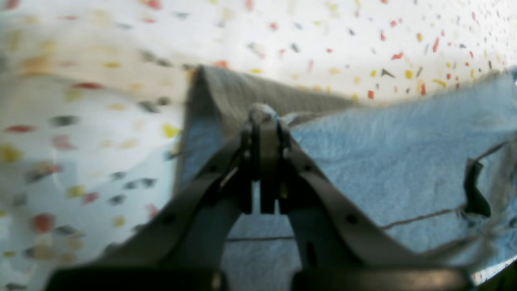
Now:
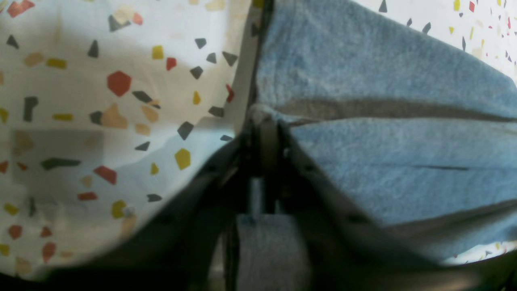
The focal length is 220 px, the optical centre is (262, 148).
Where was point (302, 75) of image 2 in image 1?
hidden
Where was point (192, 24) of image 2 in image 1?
[97, 167]
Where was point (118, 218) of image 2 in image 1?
out of view
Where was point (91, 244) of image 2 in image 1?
out of view
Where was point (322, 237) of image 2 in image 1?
on the gripper
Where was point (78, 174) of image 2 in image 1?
out of view
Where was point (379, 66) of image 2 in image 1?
hidden
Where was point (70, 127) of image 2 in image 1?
out of view
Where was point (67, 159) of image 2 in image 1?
out of view
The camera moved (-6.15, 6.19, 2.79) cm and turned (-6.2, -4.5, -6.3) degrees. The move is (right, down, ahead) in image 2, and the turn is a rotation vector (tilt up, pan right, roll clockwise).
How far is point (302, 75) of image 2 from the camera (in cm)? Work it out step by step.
Same point in image 1: hidden, so can't triangulate
Estimated depth ≈ 15.3 cm
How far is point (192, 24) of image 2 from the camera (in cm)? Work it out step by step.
Same point in image 1: (97, 167)
Lens distortion: small
Without the rotation = (97, 167) rotated by (6.2, 4.5, 6.3) degrees = (123, 126)
Disparity in y = 126 − 24 = 102 px
Pixels from centre = 126 − 148 = -22 px
Depth = (focal length × move down − pixels from centre × move ahead) / disparity = (220 × 6.19 − (-22) × 2.79) / 102 = (1361.8 − (-61.38)) / 102 = 1423.18 / 102 = 14.0 cm
